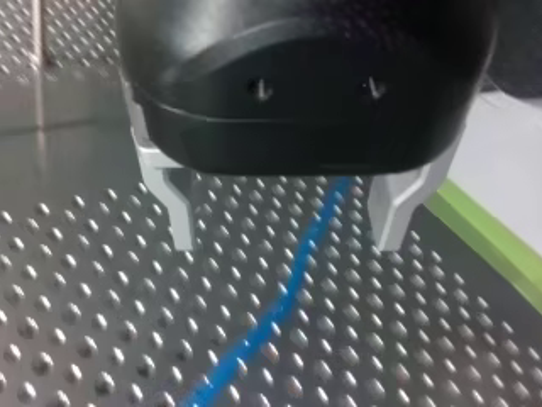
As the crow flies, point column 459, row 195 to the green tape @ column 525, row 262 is 6.9 centimeters.
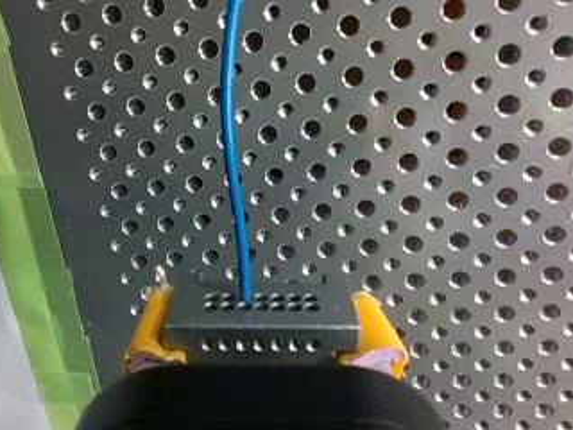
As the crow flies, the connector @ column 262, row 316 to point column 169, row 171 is 16.5 centimeters.
